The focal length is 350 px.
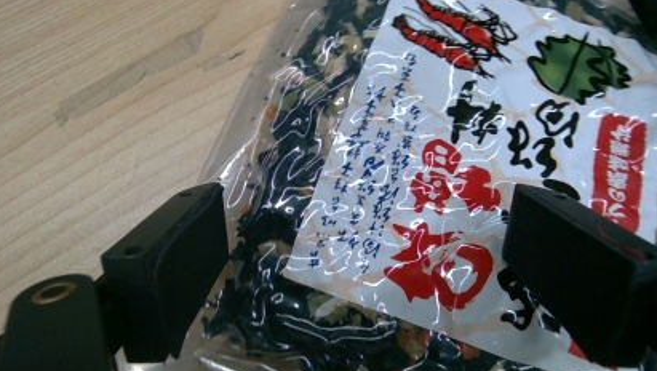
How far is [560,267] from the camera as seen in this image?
0.071 metres

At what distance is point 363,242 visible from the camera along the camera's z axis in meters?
0.100

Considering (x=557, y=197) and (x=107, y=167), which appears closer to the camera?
(x=557, y=197)

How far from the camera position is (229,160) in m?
0.121

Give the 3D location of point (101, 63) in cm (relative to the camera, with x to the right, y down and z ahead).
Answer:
(-8.8, -4.8, 13.5)

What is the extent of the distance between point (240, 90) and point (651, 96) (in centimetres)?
14.1

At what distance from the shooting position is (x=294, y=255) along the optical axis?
0.100 m

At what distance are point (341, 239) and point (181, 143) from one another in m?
0.070

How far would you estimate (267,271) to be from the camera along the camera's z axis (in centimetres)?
10.0

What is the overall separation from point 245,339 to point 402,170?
0.220 ft

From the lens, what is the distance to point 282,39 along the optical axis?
13.7cm

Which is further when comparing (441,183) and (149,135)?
(149,135)

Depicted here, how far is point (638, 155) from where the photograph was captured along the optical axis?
0.106 m

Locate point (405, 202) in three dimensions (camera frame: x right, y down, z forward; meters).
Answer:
(0.023, 0.005, 0.102)

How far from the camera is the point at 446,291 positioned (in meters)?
0.097

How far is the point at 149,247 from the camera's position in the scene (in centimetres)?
6.2

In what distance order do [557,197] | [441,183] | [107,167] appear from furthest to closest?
[107,167]
[441,183]
[557,197]

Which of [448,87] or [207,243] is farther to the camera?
[448,87]

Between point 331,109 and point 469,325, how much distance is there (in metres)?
0.075

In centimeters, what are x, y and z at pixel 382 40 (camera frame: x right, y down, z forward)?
(1.8, -4.9, 11.7)

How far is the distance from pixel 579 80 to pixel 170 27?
152 millimetres

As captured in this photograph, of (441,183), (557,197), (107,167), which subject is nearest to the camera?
(557,197)
